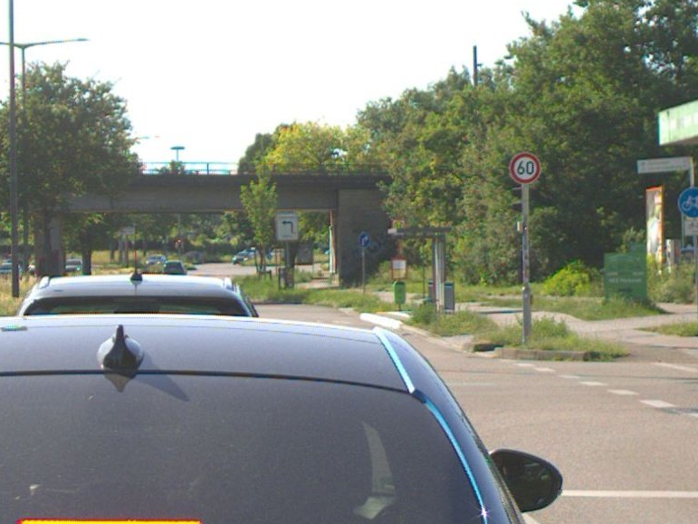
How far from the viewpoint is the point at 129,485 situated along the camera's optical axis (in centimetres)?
487

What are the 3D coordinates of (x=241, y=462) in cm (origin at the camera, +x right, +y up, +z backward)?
(-17, -32, -502)

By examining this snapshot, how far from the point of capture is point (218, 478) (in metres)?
5.10

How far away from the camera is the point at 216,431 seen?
512cm

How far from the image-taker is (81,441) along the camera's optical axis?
4998 mm

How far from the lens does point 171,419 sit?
16.5 ft

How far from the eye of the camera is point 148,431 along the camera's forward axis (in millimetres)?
5067

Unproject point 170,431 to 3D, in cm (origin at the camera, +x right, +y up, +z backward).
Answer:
(-29, -28, -511)

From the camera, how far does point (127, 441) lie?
5046 mm

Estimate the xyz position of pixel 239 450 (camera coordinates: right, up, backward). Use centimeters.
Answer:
(-18, -30, -503)

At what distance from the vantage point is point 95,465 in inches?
184

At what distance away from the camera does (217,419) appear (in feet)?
16.4
